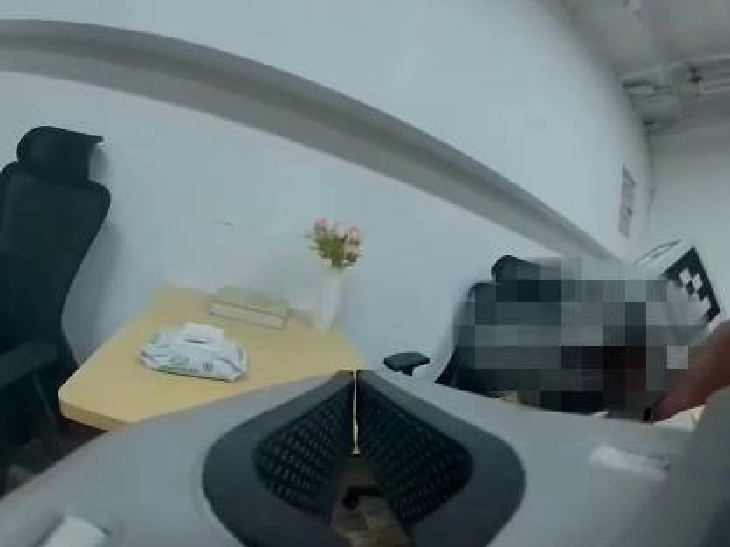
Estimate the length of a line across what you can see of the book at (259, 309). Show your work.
Physical size ≈ 22.3 cm
Edge pixels: (213, 299), (287, 315)
Size in the image = sqrt((287 - 213)^2 + (315 - 299)^2) = 76 px
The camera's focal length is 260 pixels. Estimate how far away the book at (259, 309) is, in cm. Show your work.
Distance = focal length * physical size / size in the image = 260 * 22.3 / 76 = 76.3 cm
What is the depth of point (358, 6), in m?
0.75
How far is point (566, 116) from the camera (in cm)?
123.5
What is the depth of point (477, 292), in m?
1.19
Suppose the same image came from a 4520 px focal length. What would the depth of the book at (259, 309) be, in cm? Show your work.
Distance = focal length * physical size / size in the image = 4520 * 22.3 / 76 = 1326.3 cm
